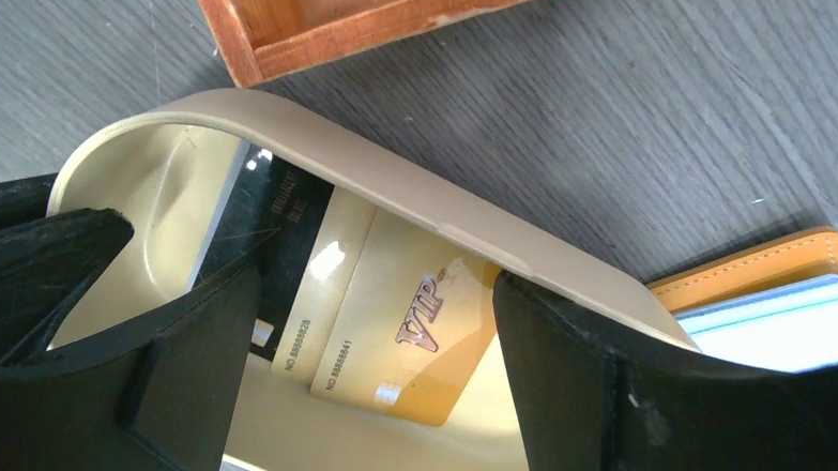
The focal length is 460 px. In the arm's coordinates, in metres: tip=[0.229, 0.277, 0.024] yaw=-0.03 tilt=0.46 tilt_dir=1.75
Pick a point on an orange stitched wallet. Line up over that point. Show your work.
Orange stitched wallet: pixel (792, 259)
Going straight down, the gripper lands at: (376, 258)
Offset right in the picture ≈ 0.132 m
Offset up in the picture ≈ 0.008 m
Picture right, in the arm's axes = (cos(yaw), sin(yaw)) = (cos(-0.03), sin(-0.03)) = (1.000, -0.030)
Picture up, in the arm's axes = (-sin(yaw), cos(yaw)) = (0.030, 1.000)
Move = offset right × picture right + offset up × picture up = 0.132 × (1.000, -0.030) + 0.008 × (0.030, 1.000) = (0.132, 0.004) m
New position = tip + move = (0.229, 0.277) + (0.132, 0.004) = (0.361, 0.281) m
Distance to move = √(0.132² + 0.004²) = 0.132 m
Lined up before the move (within 0.02 m)? 0.132 ≥ 0.02, so no
